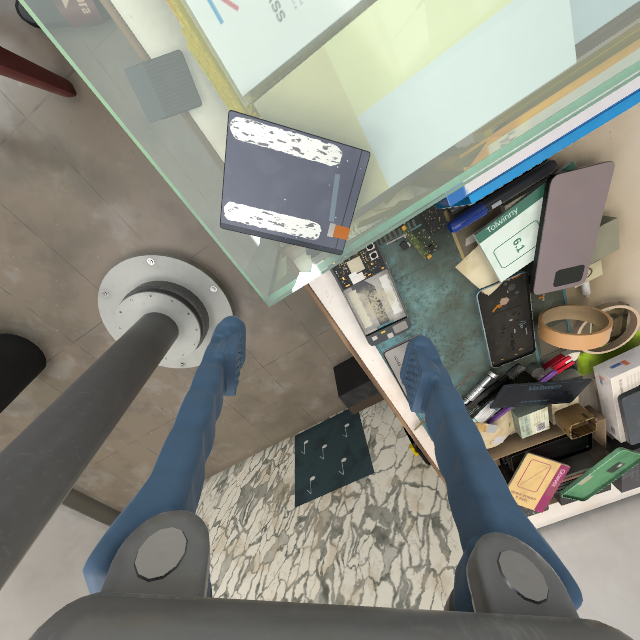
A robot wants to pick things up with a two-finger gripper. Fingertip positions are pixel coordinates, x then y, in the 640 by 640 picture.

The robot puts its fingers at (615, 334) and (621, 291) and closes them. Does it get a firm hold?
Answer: No

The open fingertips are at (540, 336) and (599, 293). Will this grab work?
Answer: No

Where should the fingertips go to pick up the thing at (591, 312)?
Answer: [[551, 350], [609, 309]]

